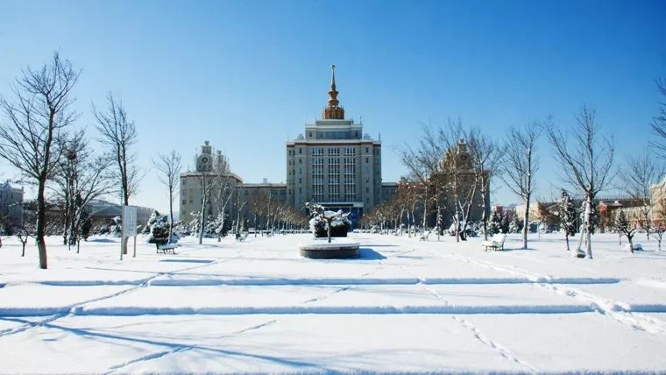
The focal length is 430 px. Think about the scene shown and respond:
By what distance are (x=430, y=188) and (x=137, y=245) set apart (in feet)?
82.1

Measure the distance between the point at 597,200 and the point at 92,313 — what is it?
2043 inches

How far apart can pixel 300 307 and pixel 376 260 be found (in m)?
8.27

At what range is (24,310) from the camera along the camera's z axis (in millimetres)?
7078

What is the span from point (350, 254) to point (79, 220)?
59.8ft

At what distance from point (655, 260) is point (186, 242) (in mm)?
28994

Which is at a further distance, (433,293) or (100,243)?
(100,243)

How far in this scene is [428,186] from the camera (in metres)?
32.1

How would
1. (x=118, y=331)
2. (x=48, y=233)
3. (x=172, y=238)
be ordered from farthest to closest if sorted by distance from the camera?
(x=48, y=233)
(x=172, y=238)
(x=118, y=331)

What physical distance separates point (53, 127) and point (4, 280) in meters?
5.89

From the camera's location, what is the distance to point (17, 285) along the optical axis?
376 inches

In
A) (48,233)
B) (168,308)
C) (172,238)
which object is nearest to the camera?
(168,308)

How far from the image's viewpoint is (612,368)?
14.3ft

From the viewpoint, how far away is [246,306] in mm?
7184

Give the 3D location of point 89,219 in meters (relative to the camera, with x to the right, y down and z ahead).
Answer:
(-21.80, 2.87, 38.34)

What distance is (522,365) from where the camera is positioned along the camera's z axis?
4.46 m

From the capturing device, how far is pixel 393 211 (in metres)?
62.0

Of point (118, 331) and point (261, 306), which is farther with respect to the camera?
point (261, 306)

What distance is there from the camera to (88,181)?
28.3m

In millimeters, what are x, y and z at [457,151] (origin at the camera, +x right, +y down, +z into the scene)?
(8399, -2446, 28766)

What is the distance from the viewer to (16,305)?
7.28 m

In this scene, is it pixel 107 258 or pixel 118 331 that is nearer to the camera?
pixel 118 331

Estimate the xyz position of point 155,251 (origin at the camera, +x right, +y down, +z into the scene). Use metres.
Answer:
(-8.81, 3.20, 21.23)
